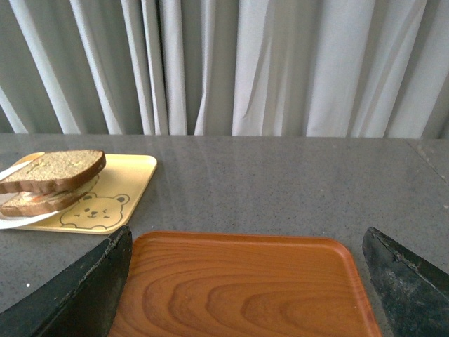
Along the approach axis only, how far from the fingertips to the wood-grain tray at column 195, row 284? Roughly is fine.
About 6 in.
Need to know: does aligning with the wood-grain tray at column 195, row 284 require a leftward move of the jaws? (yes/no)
Yes.
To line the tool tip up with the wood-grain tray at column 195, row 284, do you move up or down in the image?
Down.
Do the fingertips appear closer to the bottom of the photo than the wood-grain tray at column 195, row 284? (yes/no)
No.
